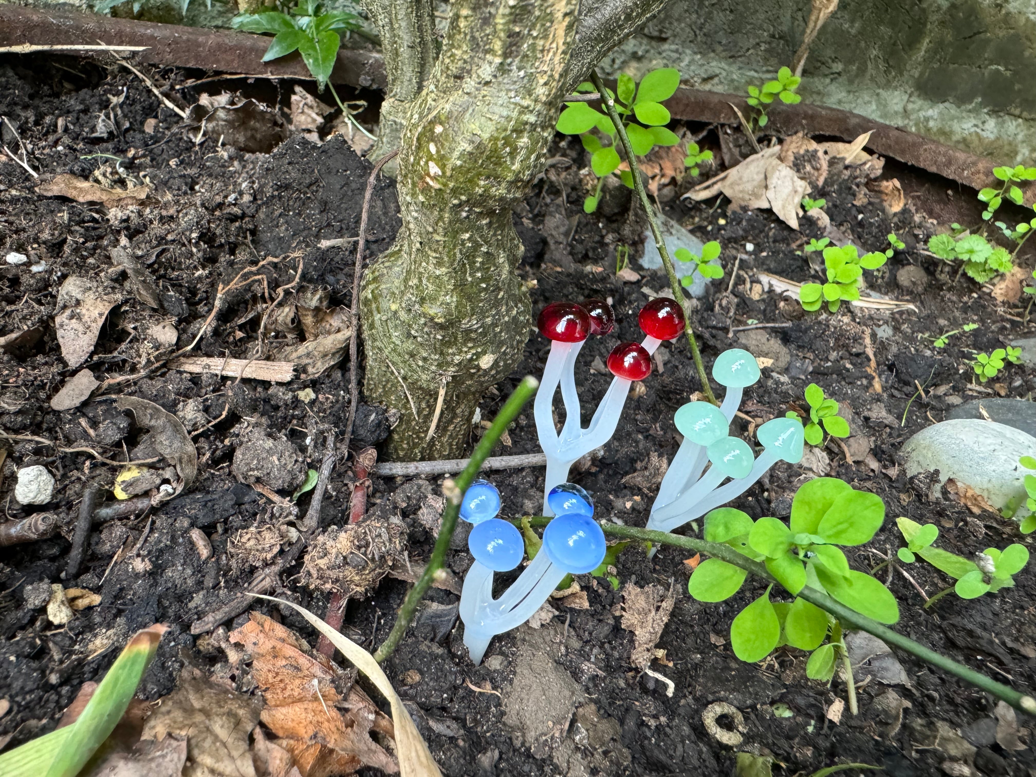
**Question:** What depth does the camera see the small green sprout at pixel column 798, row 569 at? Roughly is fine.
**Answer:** 0.17 m

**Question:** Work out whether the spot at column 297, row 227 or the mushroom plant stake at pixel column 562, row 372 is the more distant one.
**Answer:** The spot at column 297, row 227

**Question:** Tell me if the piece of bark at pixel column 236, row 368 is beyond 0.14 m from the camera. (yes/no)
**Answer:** Yes

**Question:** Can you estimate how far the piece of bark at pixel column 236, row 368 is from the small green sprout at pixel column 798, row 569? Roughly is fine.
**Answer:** 0.14 m

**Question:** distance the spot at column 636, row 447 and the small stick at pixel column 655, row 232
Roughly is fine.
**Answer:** 0.06 m

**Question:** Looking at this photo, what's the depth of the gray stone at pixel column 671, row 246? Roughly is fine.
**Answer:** 0.30 m

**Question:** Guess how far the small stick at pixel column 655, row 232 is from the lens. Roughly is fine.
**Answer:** 0.23 m

